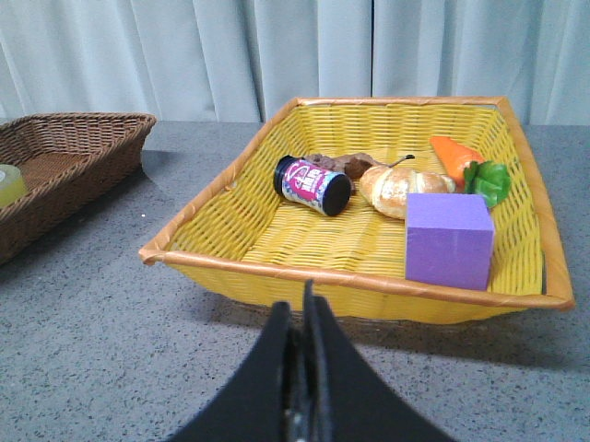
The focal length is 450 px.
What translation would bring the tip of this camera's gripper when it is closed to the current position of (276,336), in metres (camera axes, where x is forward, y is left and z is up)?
(-0.024, 0.006, 0.006)

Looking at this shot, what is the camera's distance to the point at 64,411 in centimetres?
30.6

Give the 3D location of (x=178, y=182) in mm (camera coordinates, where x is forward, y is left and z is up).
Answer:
(613, 153, 37)

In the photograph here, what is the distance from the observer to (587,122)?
2.230 ft

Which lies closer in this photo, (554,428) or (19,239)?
(554,428)

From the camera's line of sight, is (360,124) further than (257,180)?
Yes

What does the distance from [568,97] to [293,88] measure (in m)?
0.417

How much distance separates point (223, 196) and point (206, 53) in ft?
1.342

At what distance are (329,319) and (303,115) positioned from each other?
547mm

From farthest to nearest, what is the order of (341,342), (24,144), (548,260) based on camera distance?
(24,144) → (548,260) → (341,342)

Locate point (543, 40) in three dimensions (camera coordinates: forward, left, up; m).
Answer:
(0.648, -0.356, 0.240)

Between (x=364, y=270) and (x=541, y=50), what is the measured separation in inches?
18.92

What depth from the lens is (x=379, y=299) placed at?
307 mm

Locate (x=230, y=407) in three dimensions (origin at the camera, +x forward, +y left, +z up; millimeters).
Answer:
(70, 9, -30)

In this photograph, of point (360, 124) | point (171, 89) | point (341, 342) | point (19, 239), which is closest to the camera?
point (341, 342)

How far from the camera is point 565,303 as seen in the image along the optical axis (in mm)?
267

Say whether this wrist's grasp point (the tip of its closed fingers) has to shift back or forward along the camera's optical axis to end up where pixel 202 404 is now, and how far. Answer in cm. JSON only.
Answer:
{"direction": "forward", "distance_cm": 18.6}

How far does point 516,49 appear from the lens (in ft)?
2.158

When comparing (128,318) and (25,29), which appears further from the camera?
(25,29)

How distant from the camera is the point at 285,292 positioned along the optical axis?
33.0 centimetres

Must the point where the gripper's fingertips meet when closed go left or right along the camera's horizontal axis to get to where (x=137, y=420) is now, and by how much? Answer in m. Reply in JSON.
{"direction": "left", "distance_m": 0.103}

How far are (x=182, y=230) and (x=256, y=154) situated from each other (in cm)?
17.6

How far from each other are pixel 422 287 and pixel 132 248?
316 mm

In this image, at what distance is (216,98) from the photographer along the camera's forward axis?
80.5 cm

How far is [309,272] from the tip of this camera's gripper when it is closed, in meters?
0.186

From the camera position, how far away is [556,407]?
11.06 inches

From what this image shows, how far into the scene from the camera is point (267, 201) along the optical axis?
50.2 centimetres
